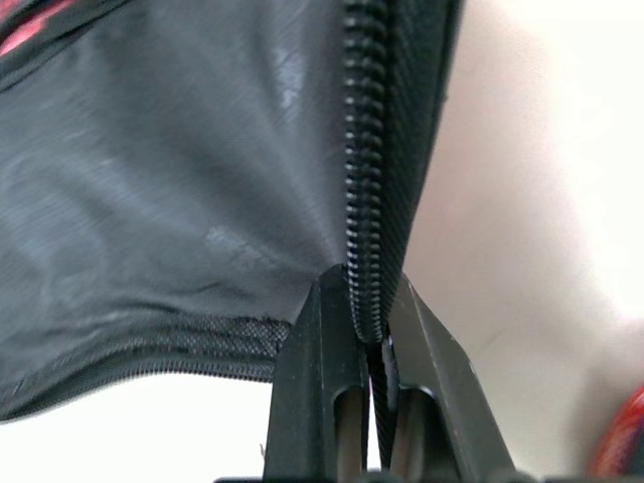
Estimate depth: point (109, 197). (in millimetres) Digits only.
130
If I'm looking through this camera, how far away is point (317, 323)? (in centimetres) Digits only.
6.9
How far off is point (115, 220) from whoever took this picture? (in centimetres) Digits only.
12.8
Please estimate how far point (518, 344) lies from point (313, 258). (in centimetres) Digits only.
6.4
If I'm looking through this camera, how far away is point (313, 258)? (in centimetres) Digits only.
10.2
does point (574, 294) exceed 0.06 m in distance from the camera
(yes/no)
yes
